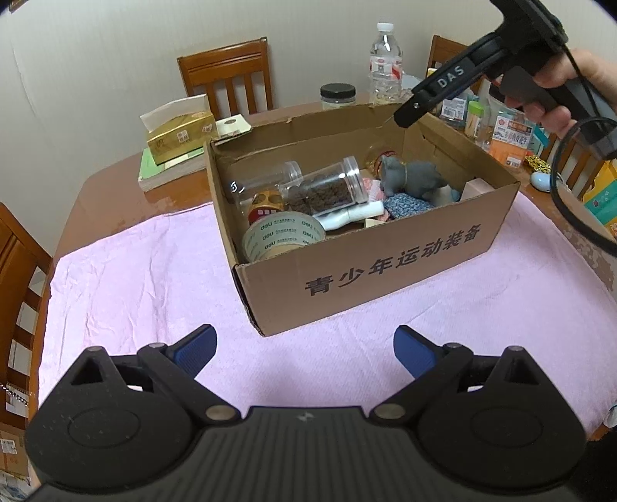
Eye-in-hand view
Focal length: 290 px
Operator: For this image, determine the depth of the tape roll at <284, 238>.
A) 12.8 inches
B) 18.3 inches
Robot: A
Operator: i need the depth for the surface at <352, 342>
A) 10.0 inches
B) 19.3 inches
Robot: A
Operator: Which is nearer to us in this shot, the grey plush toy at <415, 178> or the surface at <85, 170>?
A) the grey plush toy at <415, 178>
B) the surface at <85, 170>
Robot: A
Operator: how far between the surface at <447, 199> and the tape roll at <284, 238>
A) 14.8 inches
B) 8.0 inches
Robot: B
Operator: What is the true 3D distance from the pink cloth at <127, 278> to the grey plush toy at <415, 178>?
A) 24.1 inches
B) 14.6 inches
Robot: B
